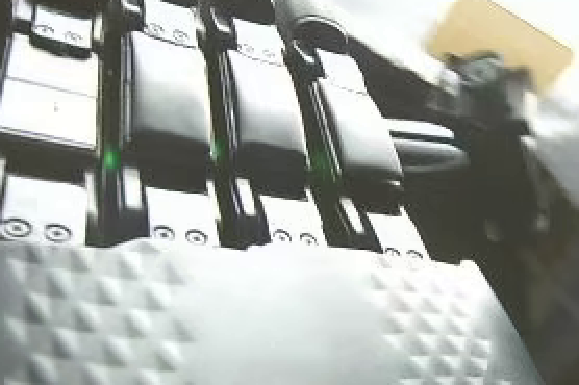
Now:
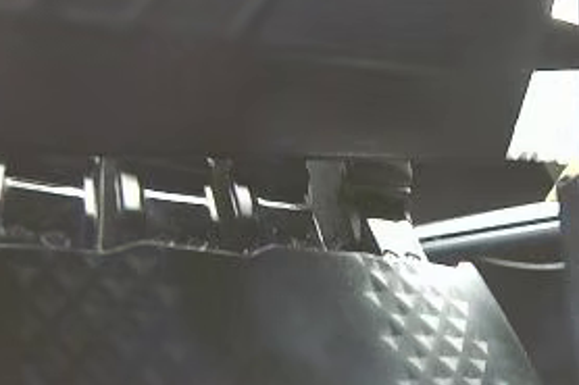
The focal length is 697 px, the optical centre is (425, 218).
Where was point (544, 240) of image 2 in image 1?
[436, 156]
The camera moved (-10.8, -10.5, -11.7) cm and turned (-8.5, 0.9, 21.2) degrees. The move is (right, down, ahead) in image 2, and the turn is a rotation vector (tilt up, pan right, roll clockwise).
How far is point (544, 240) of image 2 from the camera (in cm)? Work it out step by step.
Match in image 1: (436, 156)
Lens distortion: small
Without the rotation = (436, 156) rotated by (8.5, -0.9, -21.2) degrees = (382, 54)
Parallax in y = 54 - 240 = -186 px
Pixels from centre = 54 - 218 = -164 px
Depth = (focal length * move down - pixels from centre * move ahead) / parallax = (697 * (-10.5) - (-164) * (-11.7)) / (-186) = (-7318.5 - 1918.8) / (-186) = -9237.3 / (-186) = 49.7 cm
